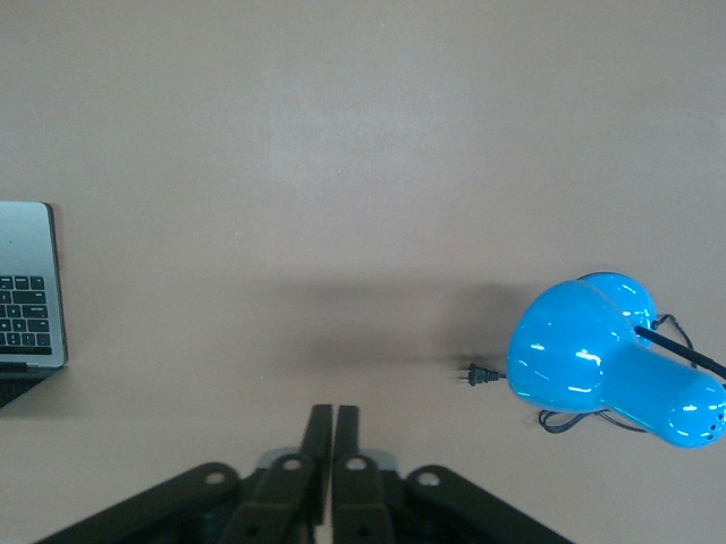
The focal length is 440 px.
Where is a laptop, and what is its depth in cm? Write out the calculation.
Position in the image: (31, 311)
Endpoints: (33, 202), (33, 385)
Size in the image = 385 − 202 = 183 px
Physical size ≈ 22.4 cm
Distance from the camera = focal length × physical size / size in the image = 440 × 22.4 / 183 = 53.9 cm
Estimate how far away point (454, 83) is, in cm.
51.9
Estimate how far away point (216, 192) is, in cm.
53.7
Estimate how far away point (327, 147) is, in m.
0.530
